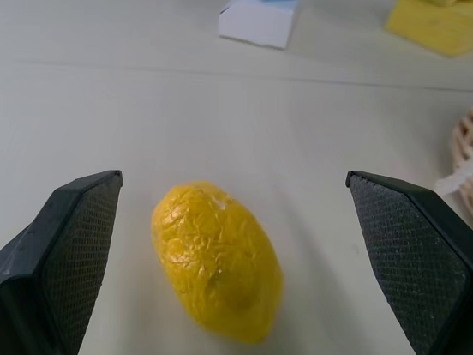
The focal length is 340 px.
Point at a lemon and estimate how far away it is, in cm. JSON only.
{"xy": [215, 251], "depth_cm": 13.2}
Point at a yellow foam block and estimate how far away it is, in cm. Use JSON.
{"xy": [447, 31], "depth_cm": 40.3}
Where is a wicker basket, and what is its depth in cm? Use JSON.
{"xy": [464, 142], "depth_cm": 21.6}
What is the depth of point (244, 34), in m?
0.385
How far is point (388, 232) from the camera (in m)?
0.081
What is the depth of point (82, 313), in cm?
7.2
